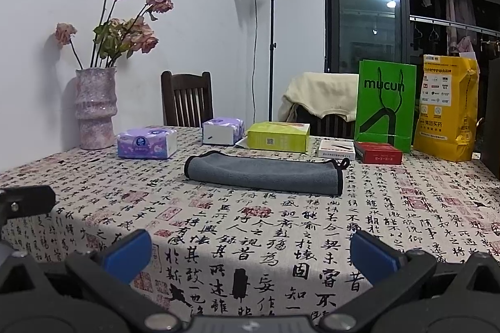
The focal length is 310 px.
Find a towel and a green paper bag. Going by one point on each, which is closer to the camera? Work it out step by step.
Towel: pixel (322, 93), depth ≈ 173.7 cm
Green paper bag: pixel (386, 86), depth ≈ 83.4 cm
Compare the depths: 83.4 < 173.7
Closer to the camera: green paper bag
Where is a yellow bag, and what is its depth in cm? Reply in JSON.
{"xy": [445, 132], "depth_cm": 78.1}
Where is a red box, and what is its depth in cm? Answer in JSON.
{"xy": [370, 152], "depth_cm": 73.5}
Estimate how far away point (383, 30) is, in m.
2.162
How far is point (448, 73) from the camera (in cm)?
73.6
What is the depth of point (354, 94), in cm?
167.5
